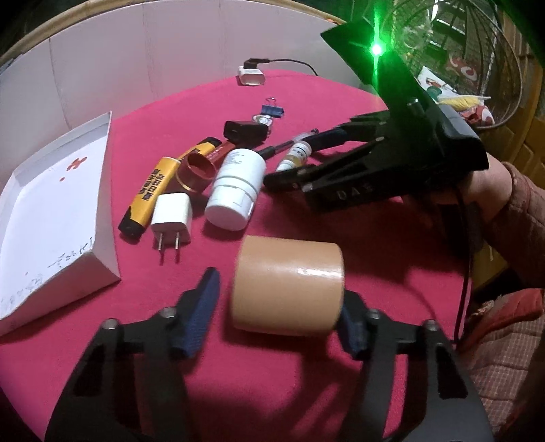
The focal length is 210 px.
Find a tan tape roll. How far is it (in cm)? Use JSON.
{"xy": [287, 286], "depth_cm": 8.5}
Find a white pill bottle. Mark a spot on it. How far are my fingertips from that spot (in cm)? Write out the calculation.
Where the fingertips would meet: pixel (268, 277), depth ≈ 13.1 cm
White pill bottle: pixel (236, 187), depth ≈ 14.0 cm
Ahead = object depth - fingertip depth = 14.0 - 13.1 = 0.9 cm
Right of the fingertips ≈ -2.2 cm
Down from the fingertips ≈ -5.9 cm
Total distance = sqrt(ahead^2 + right^2 + down^2) = sqrt(0.9^2 + (-2.2)^2 + (-5.9)^2) = 6.4 cm
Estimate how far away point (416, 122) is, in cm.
8.1
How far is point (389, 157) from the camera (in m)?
0.10
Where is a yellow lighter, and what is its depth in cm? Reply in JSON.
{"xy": [151, 196], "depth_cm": 15.2}
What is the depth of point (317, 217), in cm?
16.8
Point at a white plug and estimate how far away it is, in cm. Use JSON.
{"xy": [171, 218], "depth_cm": 12.9}
